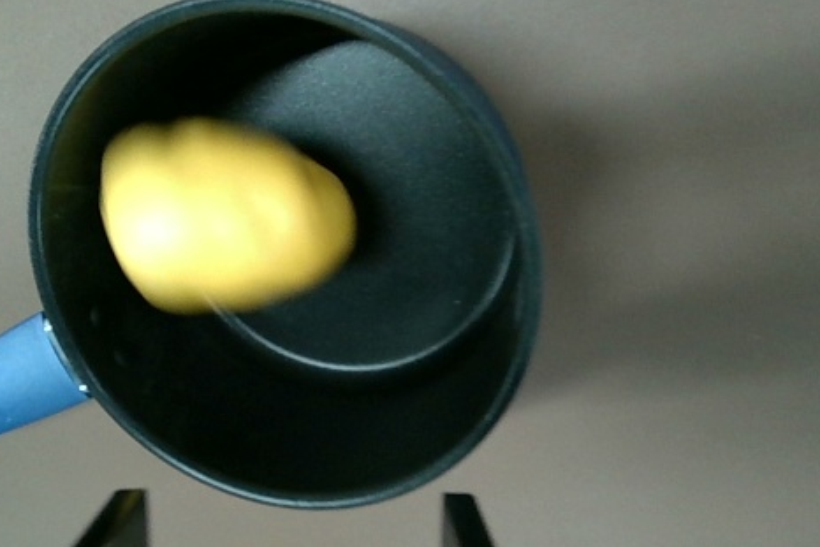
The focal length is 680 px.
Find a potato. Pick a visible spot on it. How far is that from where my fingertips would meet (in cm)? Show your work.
Where the fingertips would meet: at (299, 523), depth ≈ 16.4 cm
Potato: at (227, 215), depth ≈ 22.6 cm
Forward = object depth - fingertip depth = 22.6 - 16.4 = 6.2 cm
Right of the fingertips ≈ -2.8 cm
Down from the fingertips ≈ -8.0 cm
Distance = √(forward² + right² + down²) = √(6.2² + (-2.8)² + (-8.0)²) = 10.5 cm
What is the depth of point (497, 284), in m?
0.26
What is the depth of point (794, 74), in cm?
22.8
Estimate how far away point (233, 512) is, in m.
0.36
